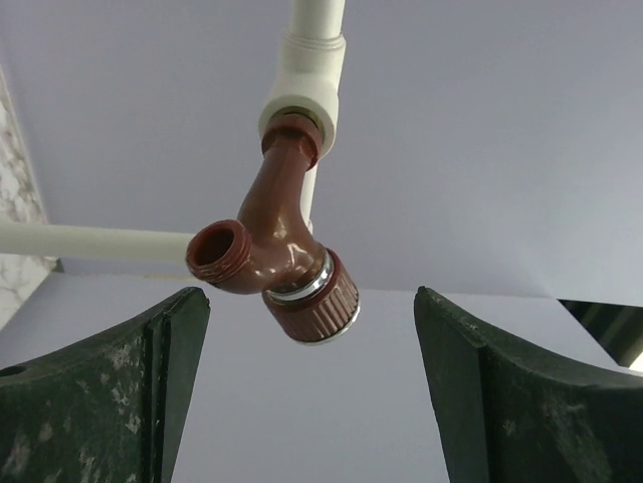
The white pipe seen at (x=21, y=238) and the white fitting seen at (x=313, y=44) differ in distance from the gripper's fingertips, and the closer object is the white fitting.
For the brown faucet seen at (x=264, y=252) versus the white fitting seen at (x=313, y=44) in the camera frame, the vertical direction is down.
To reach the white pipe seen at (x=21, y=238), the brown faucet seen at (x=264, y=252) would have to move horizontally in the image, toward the left.
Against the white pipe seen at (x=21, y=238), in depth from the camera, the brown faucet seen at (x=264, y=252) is closer.
